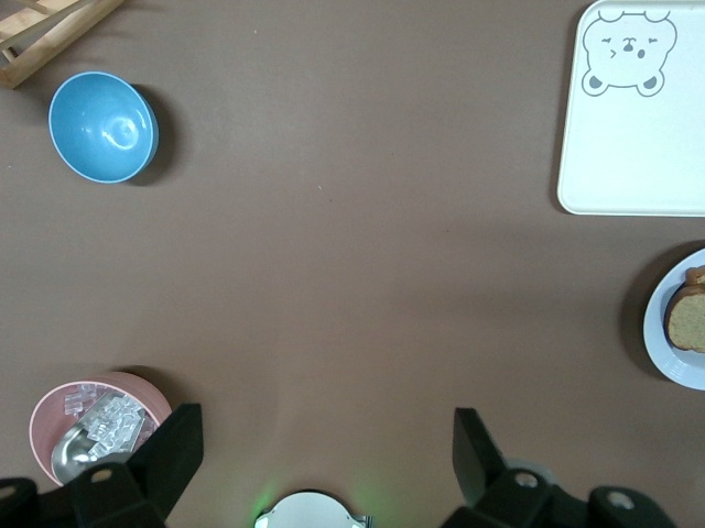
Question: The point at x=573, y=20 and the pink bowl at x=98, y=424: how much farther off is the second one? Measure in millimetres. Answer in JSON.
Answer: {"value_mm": 88}

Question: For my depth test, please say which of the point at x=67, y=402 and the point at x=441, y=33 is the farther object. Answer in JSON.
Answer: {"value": "point at x=67, y=402"}

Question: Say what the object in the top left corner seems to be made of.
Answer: It seems to be made of light-coloured wood.

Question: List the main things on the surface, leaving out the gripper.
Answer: Blue bowl, pink bowl with clear cubes and a metal scoop, white tray with a bear face, plate of bread, wooden frame, rounded white object

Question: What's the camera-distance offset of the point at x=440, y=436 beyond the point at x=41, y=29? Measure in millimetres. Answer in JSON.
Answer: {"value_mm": 155}

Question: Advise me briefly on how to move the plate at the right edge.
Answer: Keep it level so the bread doesn't slide off.

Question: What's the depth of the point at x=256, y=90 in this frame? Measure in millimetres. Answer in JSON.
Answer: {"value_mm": 566}

